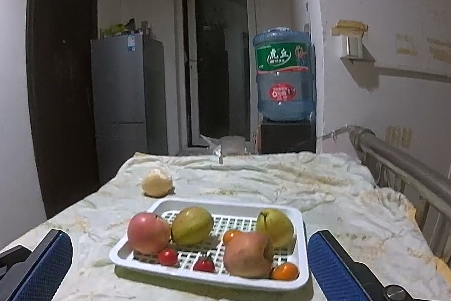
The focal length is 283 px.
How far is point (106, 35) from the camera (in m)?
2.379
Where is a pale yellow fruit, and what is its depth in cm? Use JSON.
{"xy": [156, 183], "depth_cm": 72.8}
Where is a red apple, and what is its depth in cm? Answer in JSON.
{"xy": [147, 232], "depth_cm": 44.9}
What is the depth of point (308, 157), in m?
0.836
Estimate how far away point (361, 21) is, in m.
0.830
